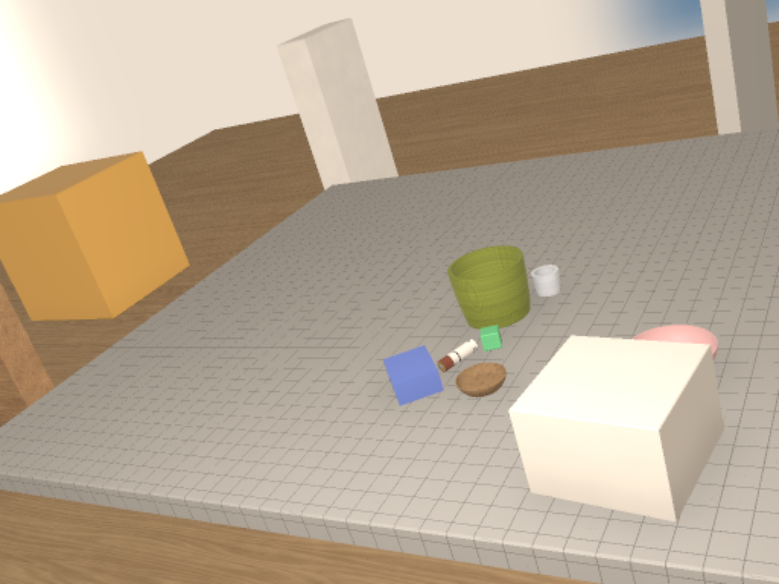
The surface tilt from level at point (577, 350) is 0°.
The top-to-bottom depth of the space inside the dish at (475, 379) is 1 cm.
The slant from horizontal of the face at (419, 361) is 0°.
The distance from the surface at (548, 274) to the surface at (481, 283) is 10 cm.
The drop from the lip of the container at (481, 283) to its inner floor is 7 cm.
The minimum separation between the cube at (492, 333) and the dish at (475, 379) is 5 cm.
